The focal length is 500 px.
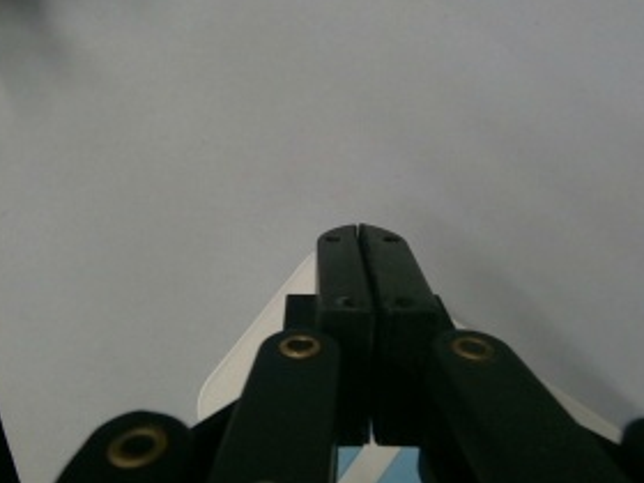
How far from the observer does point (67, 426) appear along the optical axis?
0.190 metres

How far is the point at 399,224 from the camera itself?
0.622 ft

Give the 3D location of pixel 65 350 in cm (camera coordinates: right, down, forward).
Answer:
(-10.6, 4.5, 20.3)

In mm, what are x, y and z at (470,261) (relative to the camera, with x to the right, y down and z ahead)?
(52, 7, 178)

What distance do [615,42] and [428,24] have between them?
2.93 inches

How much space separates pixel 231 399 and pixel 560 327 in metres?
0.105

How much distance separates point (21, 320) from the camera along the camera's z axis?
21.4cm

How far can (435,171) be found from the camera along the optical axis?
7.63 inches

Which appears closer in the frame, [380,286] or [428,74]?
[380,286]

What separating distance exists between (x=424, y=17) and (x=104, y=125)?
16.4 centimetres

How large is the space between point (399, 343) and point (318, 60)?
183mm

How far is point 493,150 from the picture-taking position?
191mm

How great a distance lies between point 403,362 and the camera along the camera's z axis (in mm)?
78

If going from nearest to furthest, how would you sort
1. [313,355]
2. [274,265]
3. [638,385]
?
[313,355] < [638,385] < [274,265]

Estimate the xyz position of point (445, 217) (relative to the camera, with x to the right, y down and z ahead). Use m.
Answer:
(0.045, -0.009, 0.186)

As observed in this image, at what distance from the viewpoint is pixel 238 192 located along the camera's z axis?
0.699 ft

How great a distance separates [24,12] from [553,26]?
1.012 feet

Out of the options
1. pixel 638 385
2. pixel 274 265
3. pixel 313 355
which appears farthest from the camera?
pixel 274 265

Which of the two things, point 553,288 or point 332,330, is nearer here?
point 332,330

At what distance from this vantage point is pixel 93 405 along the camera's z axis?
0.190 metres

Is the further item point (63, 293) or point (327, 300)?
point (63, 293)

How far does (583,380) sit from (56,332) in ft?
0.650

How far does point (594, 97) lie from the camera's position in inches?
7.45
